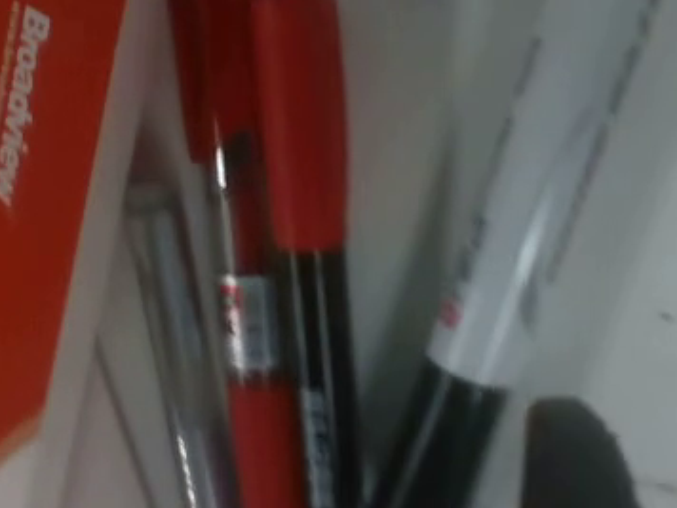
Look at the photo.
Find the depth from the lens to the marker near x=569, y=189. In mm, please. 177 mm
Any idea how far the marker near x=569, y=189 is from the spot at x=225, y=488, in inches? 3.0 in
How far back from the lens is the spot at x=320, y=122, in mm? 173 mm
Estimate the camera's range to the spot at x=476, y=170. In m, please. 0.187 m
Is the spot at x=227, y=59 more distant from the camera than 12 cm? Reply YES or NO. YES
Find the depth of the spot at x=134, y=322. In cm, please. 19.7 cm
